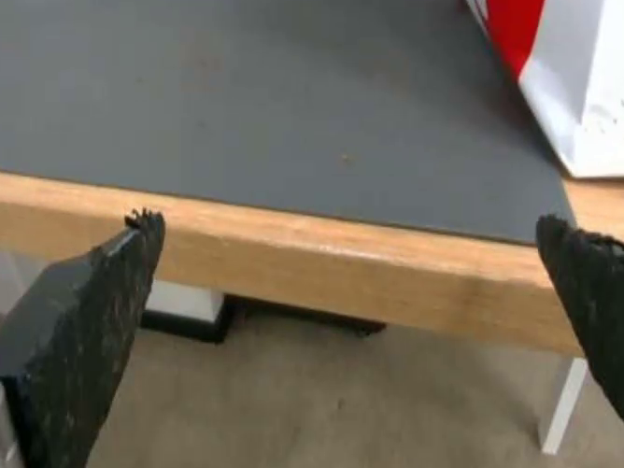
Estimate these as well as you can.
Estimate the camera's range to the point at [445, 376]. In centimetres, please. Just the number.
115.3
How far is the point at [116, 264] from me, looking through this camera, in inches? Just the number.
4.0
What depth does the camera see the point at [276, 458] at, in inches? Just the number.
40.3
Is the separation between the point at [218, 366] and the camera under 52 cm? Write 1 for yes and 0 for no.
0
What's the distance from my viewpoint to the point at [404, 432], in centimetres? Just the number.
105.5
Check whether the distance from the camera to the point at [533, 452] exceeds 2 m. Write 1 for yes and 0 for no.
0
